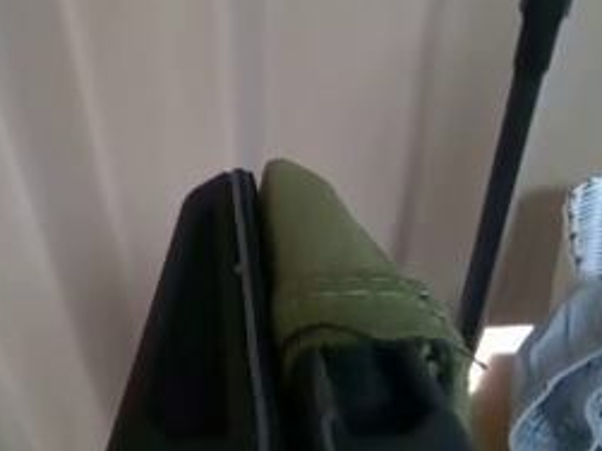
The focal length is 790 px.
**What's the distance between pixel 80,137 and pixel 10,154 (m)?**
approx. 0.095 metres

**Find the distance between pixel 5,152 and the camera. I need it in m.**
approx. 0.586 metres

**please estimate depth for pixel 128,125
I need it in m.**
approx. 0.689 metres

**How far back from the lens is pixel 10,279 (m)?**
approx. 0.698 metres

